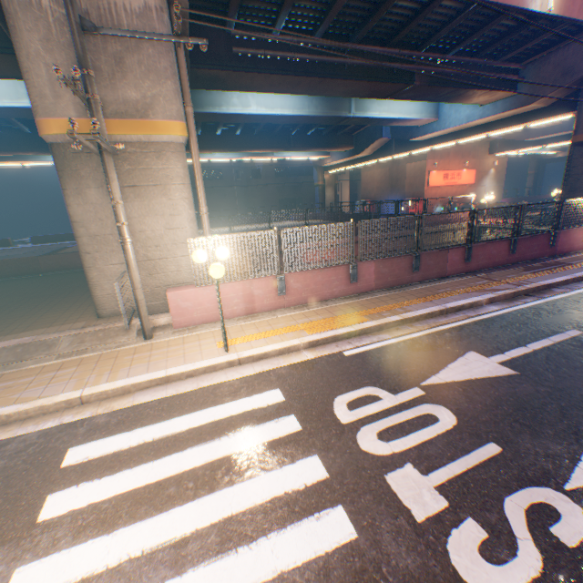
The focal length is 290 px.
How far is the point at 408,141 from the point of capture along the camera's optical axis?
2594 centimetres

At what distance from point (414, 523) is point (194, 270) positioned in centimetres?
614

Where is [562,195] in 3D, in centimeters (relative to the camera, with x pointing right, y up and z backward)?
(1456, 516, -1566)

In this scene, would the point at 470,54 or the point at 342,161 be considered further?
the point at 342,161

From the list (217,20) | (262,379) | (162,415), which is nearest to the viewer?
(162,415)

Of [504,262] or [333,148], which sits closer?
[504,262]

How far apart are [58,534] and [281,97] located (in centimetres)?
1988

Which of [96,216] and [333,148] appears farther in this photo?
[333,148]

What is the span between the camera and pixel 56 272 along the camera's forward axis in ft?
48.8

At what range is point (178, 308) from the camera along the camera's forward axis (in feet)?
23.9

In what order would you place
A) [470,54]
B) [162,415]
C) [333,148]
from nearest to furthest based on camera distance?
[162,415]
[470,54]
[333,148]

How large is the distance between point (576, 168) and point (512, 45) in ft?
22.6

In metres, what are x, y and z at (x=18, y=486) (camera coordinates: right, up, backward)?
(-3.40, -2.44, -3.64)

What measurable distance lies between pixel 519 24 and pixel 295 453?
62.0 ft

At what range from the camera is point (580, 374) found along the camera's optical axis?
4.99m

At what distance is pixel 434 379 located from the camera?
16.9 ft

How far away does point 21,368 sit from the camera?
608 cm

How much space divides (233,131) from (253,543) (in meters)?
29.8

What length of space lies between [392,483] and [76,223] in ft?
28.5

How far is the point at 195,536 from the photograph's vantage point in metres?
2.96

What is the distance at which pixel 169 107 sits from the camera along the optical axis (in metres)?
7.39

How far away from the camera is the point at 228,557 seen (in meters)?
2.75

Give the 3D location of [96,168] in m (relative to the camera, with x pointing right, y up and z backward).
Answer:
(-4.83, 3.05, -7.20)
